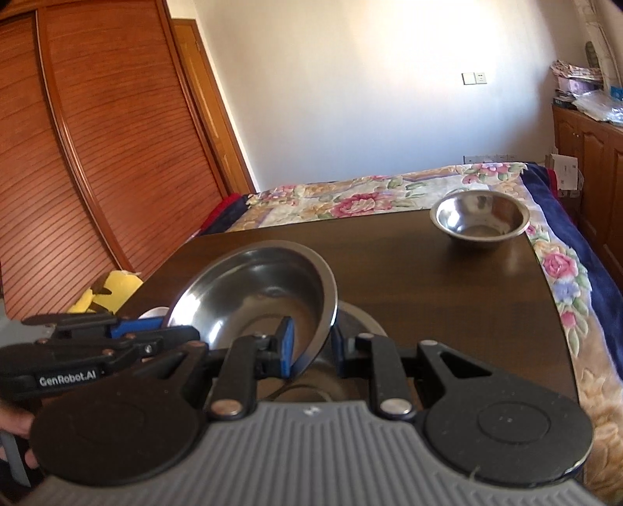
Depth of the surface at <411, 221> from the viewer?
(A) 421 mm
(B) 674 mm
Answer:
A
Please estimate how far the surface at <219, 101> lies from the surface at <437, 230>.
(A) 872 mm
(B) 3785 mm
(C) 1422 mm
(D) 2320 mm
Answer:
D
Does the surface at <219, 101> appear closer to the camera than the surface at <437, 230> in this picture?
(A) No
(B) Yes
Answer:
A
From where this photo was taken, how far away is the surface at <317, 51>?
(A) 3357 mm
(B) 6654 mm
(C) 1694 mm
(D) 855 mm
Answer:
C
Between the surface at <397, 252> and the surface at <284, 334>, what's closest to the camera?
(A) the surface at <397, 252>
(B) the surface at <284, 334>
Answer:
B
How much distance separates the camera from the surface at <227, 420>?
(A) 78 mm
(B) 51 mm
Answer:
B
